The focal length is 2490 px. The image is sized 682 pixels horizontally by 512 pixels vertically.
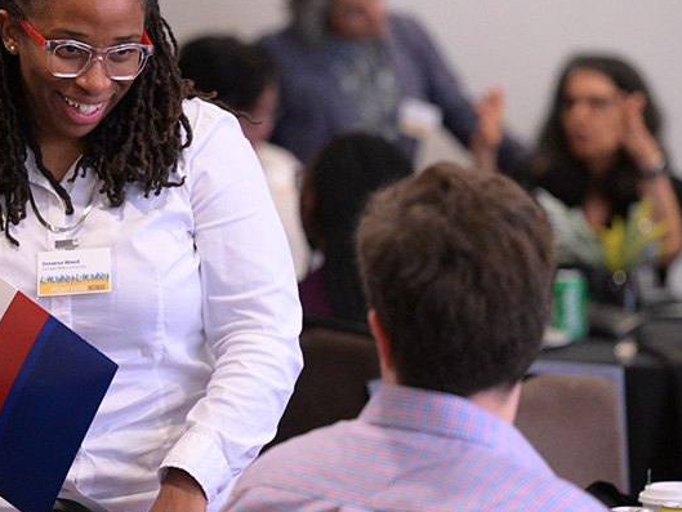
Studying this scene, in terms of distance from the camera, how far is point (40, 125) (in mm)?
3128

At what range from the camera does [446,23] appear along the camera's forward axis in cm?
1131

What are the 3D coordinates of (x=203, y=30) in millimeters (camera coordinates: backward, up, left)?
(-11136, 1010, 617)

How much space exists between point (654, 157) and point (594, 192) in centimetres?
23

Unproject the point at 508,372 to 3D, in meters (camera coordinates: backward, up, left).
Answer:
(-2.11, -0.10, -0.14)

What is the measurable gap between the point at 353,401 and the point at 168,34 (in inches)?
66.8

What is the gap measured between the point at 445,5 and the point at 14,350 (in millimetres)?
8614

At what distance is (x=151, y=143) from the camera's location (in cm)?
304

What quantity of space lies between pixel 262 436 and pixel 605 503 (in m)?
0.51

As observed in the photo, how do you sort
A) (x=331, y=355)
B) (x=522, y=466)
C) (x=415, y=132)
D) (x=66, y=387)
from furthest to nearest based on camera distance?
(x=415, y=132), (x=331, y=355), (x=66, y=387), (x=522, y=466)

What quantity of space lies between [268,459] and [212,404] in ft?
2.27

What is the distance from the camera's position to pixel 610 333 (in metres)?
6.79

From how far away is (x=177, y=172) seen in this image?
306 centimetres

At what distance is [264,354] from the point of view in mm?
2985

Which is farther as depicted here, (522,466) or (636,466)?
(636,466)

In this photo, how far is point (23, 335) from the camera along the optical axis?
9.18 ft

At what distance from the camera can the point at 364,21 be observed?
10454mm

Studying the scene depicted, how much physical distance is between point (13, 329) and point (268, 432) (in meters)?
0.38

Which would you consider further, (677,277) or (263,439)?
(677,277)

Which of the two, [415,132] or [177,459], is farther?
[415,132]

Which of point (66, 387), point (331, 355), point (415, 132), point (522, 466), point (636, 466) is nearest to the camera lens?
point (522, 466)

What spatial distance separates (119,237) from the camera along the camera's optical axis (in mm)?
2995

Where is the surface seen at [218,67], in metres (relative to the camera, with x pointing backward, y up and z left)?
(-6.70, 0.51, 0.33)
